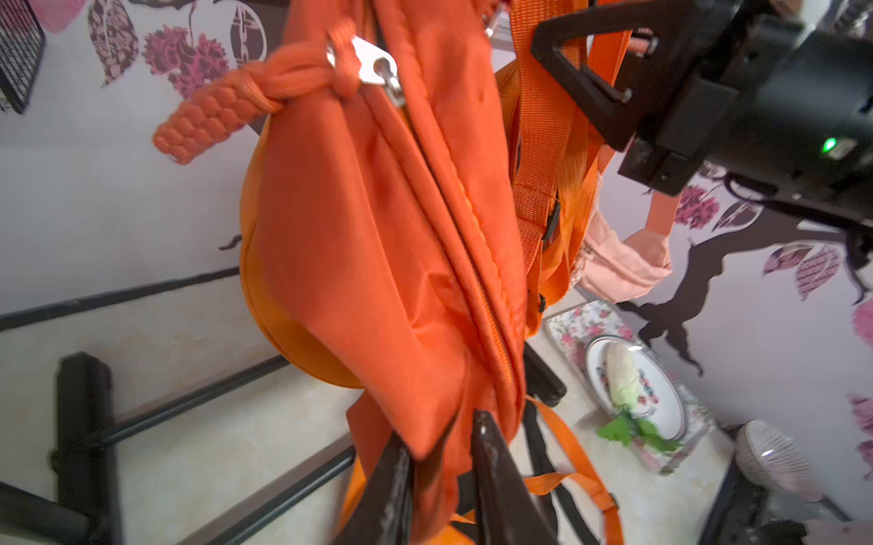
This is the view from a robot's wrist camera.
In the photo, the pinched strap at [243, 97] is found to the left of the gripper.
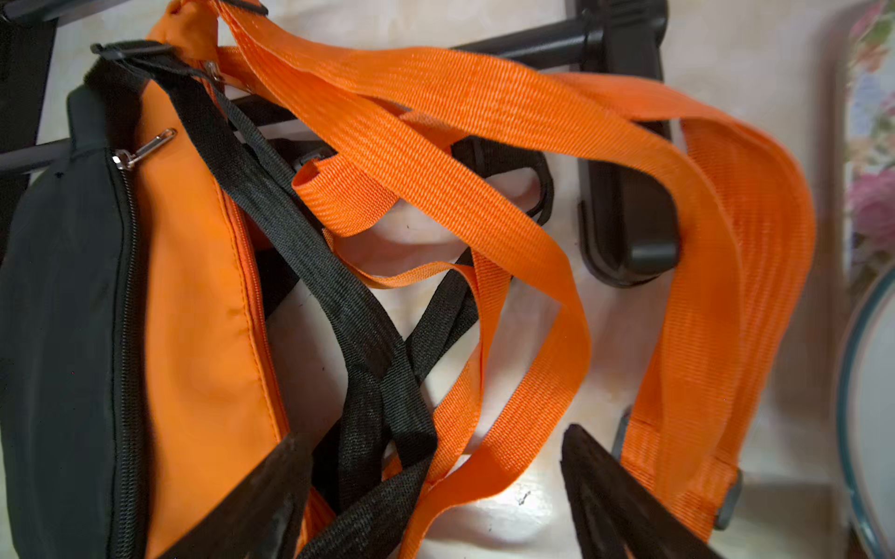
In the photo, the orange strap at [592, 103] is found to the right of the gripper.
